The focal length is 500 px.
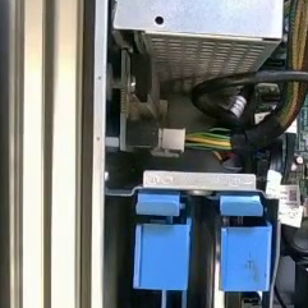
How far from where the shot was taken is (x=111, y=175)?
22.2cm

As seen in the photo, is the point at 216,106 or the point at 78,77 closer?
the point at 216,106

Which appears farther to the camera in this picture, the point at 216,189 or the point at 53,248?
the point at 53,248

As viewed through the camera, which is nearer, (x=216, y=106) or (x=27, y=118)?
(x=216, y=106)

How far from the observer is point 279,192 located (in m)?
0.272

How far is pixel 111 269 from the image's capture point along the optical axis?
8.34 inches

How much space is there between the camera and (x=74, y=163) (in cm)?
35.6

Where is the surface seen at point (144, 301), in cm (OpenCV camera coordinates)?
(-0.4, 6.7, 23.0)

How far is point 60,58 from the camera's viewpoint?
1.183 feet

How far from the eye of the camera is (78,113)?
1.175 ft

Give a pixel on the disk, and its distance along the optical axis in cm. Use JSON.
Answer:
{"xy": [244, 252], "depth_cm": 19.6}

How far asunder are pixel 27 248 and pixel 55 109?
0.318 ft

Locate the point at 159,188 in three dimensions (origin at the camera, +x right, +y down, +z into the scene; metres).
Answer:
(0.002, 0.014, 0.199)

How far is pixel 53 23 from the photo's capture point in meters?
0.362

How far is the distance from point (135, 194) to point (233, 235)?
41 mm

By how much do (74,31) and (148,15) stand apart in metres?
0.181

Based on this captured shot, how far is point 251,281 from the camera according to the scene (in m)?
0.195

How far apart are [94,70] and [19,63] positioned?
0.625ft
